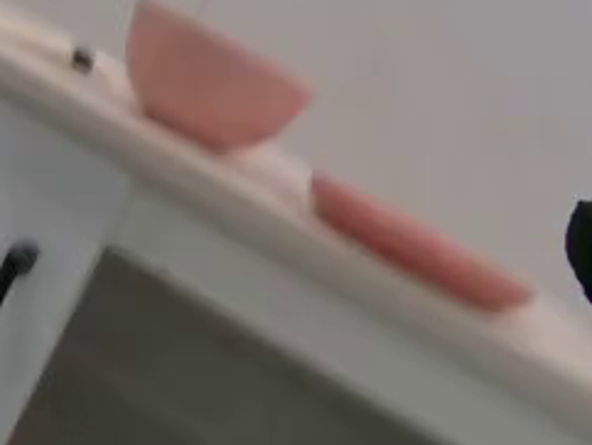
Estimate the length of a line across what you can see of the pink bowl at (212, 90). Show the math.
Physical size ≈ 12.1 cm
Opposite edges: (128, 45), (282, 128)
Apparent size = √((282 - 128)² + (128 - 45)²) = 175 px
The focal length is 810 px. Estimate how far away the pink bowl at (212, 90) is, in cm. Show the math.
Depth = focal length × physical size / apparent size = 810 × 12.1 / 175 = 56.0 cm
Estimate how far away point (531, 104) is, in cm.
97.6
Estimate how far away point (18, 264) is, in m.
0.492
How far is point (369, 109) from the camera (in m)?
1.020
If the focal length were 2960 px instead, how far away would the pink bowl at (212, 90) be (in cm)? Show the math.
Depth = focal length × physical size / apparent size = 2960 × 12.1 / 175 = 204.7 cm
